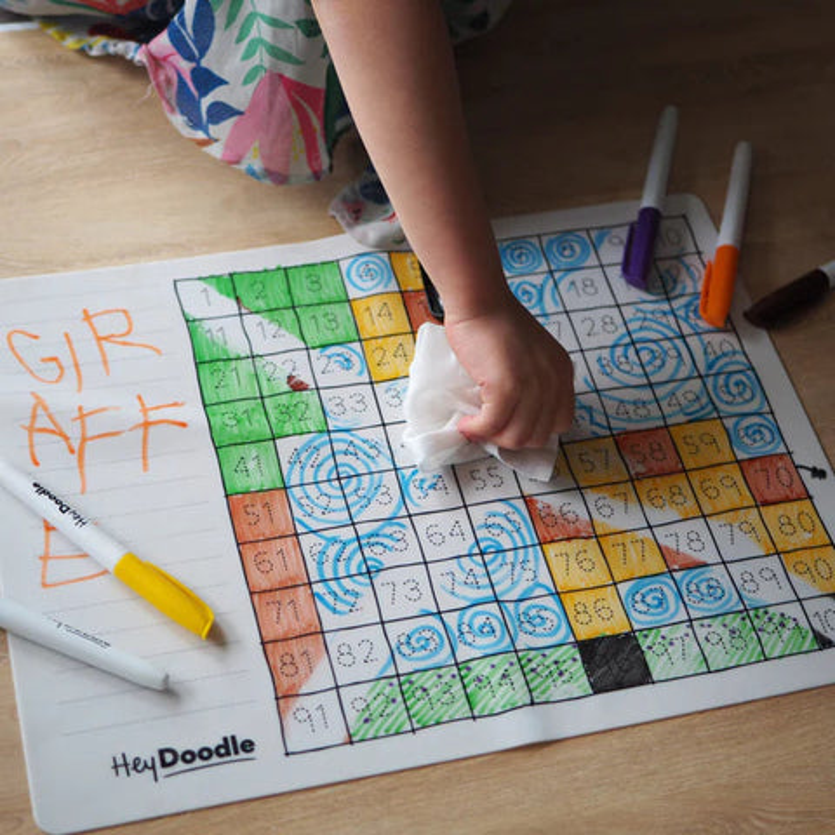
Query: Quick one: the marker barrel located at (736,197) or the yellow marker cap located at (166,594), which is farther out from the camera?
Result: marker barrel
Query: Quick one: the white cloth located at (447,407) or the point at (566,122), which is farther out from the camera?
Result: point at (566,122)
Query: If I'm looking through this camera, how far away is the orange marker located at (728,242)? Use inches.
Result: 38.8
Query: what depth is the purple marker located at (651,204) at
Use inches.
Result: 39.1
Query: Could you tell me how far apart the white cloth located at (447,407) and the marker barrel located at (736,197) really are? Use inches.
Result: 9.9
